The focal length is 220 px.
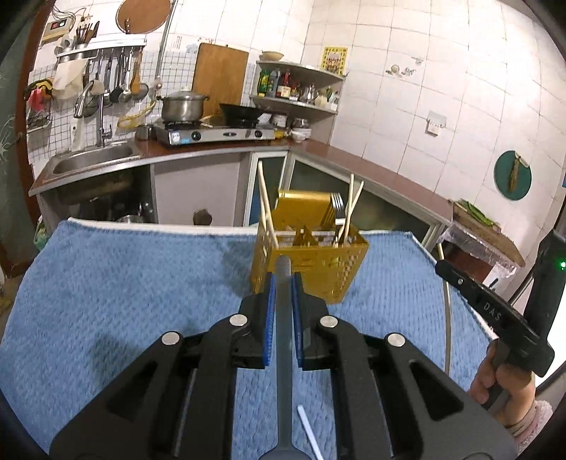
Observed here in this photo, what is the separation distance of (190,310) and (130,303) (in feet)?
0.329

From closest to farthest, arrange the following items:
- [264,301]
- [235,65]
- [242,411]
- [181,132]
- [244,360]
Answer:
[244,360], [264,301], [242,411], [181,132], [235,65]

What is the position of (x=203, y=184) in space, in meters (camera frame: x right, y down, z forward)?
(-0.443, -0.230, 1.151)

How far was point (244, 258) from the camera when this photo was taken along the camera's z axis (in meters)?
0.415

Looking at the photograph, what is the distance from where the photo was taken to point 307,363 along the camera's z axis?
64 millimetres

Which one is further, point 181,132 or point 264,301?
point 181,132

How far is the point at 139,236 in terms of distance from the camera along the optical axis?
0.389 metres

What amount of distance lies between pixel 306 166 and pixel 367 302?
1.135 m

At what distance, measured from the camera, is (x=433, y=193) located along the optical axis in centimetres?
124.6

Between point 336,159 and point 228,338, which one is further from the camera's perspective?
point 336,159

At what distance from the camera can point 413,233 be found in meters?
1.030

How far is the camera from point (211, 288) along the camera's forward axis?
13.16 inches

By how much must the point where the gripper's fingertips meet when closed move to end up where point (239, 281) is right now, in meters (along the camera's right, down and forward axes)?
(-0.074, 0.061, 0.232)

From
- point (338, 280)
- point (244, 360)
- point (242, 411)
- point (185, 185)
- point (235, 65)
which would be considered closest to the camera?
point (244, 360)

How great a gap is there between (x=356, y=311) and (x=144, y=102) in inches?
60.52

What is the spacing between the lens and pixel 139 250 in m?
0.357

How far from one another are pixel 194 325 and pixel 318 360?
264mm

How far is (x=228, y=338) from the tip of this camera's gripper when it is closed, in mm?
66

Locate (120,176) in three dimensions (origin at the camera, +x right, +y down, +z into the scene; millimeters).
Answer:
(-755, -229, 794)

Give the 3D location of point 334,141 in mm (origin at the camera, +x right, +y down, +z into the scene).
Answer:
(455, -737, 1773)

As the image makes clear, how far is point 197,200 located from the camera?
117.9 centimetres

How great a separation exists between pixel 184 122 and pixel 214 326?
123.9 centimetres

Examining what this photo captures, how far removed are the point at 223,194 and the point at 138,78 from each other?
0.956m

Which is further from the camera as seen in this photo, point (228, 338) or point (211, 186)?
point (211, 186)

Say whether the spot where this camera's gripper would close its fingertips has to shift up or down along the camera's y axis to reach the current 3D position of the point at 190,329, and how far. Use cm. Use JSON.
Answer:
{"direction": "down", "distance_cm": 11.0}

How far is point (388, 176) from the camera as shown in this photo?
4.285 feet

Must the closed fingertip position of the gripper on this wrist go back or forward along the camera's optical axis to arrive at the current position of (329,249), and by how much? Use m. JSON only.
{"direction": "forward", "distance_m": 0.148}
